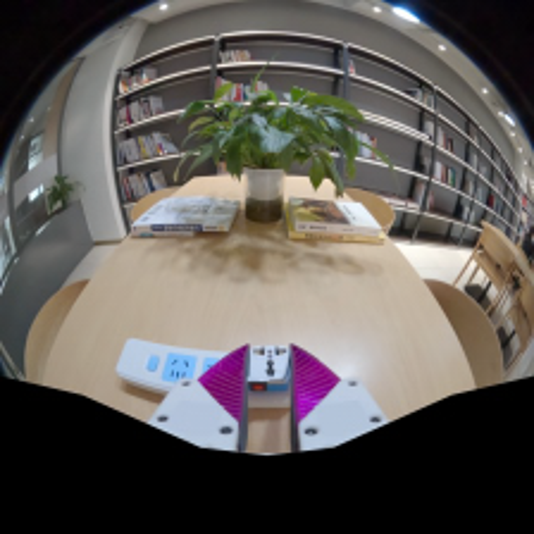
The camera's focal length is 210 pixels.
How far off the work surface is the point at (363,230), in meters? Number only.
0.030
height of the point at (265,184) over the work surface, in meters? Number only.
0.096
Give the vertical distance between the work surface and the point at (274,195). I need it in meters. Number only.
0.069
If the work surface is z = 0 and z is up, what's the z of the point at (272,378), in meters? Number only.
0.061
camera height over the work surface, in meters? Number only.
0.219
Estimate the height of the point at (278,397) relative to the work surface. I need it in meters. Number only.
0.030
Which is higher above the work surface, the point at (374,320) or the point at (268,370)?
point at (268,370)
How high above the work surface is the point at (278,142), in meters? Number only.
0.202
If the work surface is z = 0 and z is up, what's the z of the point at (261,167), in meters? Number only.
0.136
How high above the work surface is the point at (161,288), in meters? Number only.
0.000
